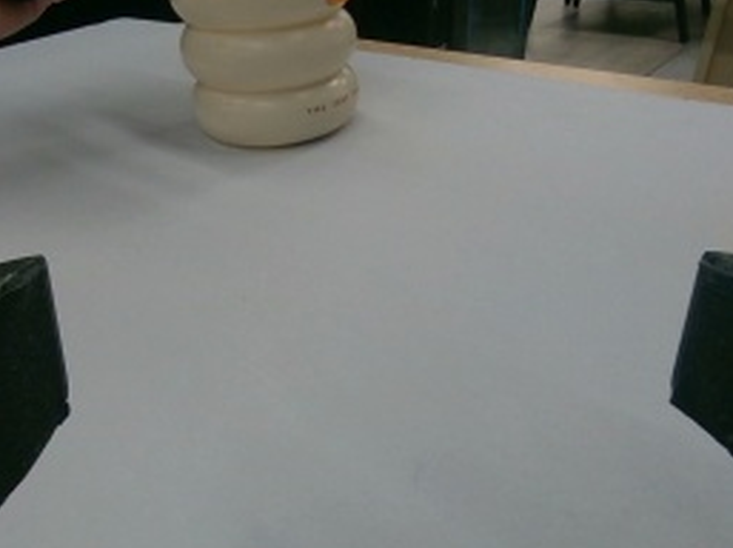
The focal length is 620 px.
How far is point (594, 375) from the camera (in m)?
0.19
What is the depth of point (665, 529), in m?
0.15
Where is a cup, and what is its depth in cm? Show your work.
Position in the image: (269, 52)
Endpoints: (180, 49), (354, 41)
Span in the image = √((354 − 180)² + (49 − 41)²) = 174 px
Physical span ≈ 9.8 cm
Distance from the camera = focal length × physical span / span in the image = 620 × 9.8 / 174 = 34.9 cm
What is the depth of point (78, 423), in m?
0.19
